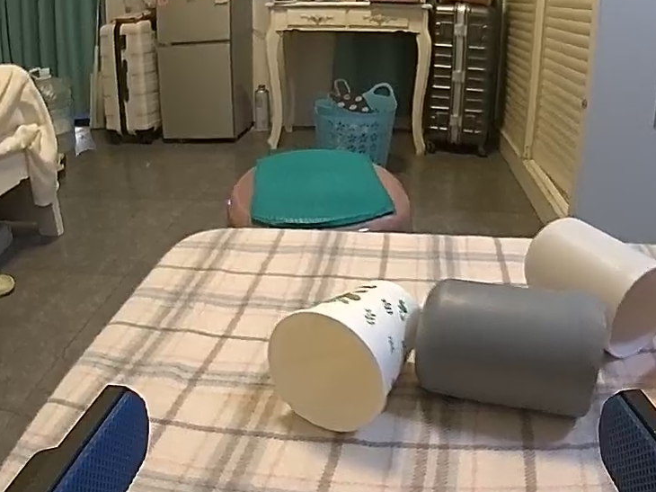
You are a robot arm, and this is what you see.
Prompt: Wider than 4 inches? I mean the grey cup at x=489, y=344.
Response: No.

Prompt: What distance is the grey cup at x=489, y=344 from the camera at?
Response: Approximately 11.3 inches.

